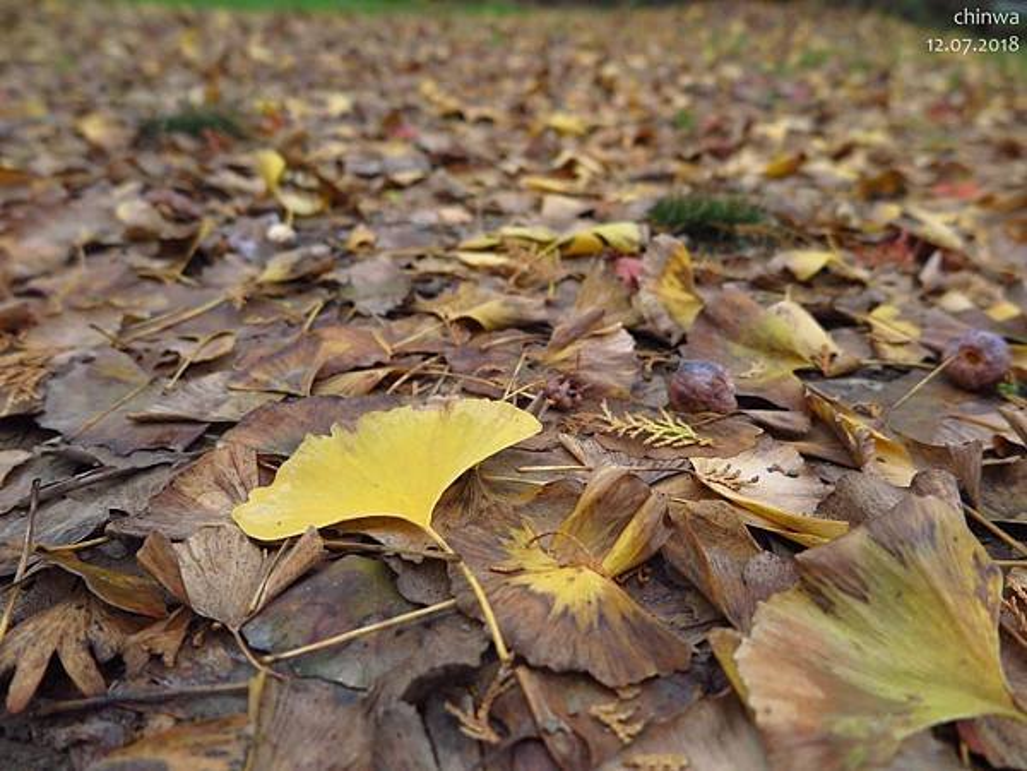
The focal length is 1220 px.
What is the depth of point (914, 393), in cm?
34.7
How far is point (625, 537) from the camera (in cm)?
26.2
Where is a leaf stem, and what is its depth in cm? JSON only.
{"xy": [362, 631], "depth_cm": 25.0}
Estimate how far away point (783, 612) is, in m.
0.237
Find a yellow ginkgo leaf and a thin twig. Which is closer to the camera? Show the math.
Yellow ginkgo leaf: at (380, 468), depth ≈ 27.6 cm
Thin twig: at (141, 698), depth ≈ 24.2 cm
Comparison: 24.2 < 27.6
Closer to the camera: thin twig
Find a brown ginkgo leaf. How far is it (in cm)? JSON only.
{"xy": [577, 583], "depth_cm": 25.1}
